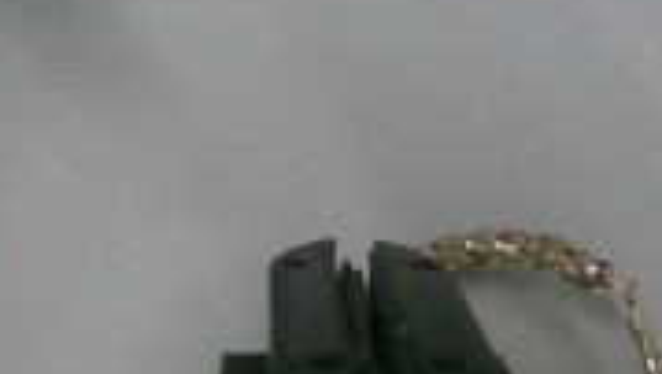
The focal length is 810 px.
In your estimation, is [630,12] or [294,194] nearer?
[294,194]

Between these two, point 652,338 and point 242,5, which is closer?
point 652,338

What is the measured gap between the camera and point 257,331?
0.381 ft

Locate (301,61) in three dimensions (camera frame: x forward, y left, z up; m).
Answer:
(0.145, 0.005, 0.022)

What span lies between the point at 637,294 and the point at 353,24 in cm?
6.8

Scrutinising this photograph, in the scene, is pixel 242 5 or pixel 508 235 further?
pixel 242 5

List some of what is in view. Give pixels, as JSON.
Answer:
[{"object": "thin gold beaded bracelet", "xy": [619, 364]}]

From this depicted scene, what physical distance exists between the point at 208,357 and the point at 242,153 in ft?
0.119

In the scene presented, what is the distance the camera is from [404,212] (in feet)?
0.422

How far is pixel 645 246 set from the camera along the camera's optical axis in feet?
0.415

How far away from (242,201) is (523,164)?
0.151 feet

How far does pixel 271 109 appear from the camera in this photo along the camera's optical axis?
0.139 meters

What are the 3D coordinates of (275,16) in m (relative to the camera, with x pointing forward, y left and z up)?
(0.151, 0.010, 0.031)

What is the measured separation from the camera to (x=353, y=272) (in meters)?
0.100

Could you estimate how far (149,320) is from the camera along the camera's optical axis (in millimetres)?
117

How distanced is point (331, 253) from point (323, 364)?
35 mm

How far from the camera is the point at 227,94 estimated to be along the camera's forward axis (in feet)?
0.461

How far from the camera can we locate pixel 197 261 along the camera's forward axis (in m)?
0.122
